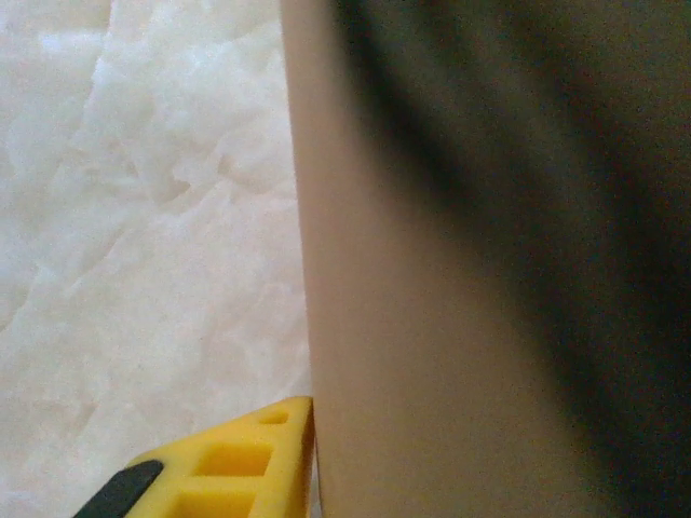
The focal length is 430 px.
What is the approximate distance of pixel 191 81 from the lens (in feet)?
0.55

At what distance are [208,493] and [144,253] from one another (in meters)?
0.12

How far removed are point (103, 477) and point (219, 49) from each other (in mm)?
167

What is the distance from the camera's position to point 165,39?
0.17m

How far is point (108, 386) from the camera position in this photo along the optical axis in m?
0.15

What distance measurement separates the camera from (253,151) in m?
0.17

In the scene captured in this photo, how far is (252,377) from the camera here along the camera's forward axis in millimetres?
154

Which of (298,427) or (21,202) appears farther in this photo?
(21,202)

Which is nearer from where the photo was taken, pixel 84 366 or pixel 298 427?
pixel 298 427

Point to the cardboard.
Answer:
(432, 323)

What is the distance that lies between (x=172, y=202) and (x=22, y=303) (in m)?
0.06

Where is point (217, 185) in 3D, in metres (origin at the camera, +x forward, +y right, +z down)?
(0.163, -0.046, -0.030)

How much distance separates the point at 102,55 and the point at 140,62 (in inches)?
0.61

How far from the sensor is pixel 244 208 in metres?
0.16

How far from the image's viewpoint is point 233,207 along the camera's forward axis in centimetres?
16.3

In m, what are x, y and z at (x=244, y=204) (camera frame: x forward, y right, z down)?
(0.163, -0.036, -0.022)

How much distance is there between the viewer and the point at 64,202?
6.22 inches
